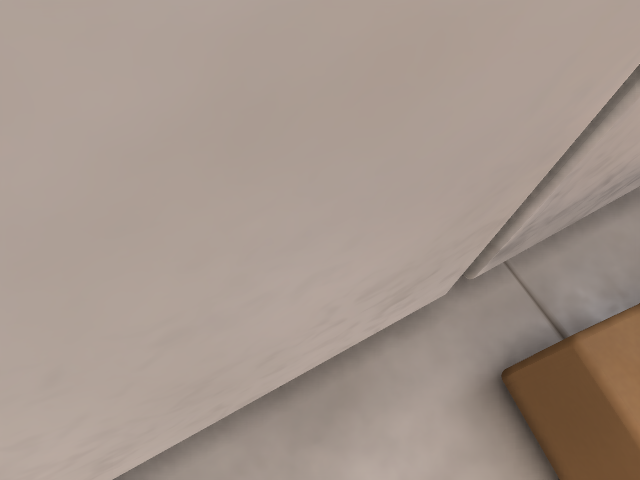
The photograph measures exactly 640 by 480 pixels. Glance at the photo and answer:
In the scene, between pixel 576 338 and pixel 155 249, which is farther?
pixel 576 338

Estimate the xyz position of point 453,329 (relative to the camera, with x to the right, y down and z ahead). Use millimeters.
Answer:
(174, 117, 620)

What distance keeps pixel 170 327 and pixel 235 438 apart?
0.37 m

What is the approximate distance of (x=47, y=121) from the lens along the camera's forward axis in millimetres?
103

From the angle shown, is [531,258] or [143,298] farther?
[531,258]

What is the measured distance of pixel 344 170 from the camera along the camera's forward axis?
0.19 metres

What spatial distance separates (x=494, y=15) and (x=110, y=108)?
0.12 meters

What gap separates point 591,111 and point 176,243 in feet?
0.85

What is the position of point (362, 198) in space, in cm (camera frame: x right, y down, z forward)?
(2.0, -1.9, 22.1)

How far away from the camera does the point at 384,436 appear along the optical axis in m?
0.56

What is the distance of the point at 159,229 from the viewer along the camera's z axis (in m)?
0.16

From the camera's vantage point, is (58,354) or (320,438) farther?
(320,438)

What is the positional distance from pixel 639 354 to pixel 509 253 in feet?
0.60

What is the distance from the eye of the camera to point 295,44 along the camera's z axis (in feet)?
0.40

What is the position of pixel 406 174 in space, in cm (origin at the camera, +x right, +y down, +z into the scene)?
(4.1, -3.1, 22.4)

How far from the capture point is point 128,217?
144 millimetres

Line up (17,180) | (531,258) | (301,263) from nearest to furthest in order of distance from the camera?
(17,180) < (301,263) < (531,258)

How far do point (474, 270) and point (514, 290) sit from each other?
0.11 m

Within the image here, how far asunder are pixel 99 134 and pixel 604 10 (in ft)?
0.64

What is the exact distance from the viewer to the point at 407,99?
16.9 centimetres

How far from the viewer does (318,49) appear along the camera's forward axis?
0.13 m

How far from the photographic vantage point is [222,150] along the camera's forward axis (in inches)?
5.53

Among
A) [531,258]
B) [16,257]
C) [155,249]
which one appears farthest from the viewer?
[531,258]
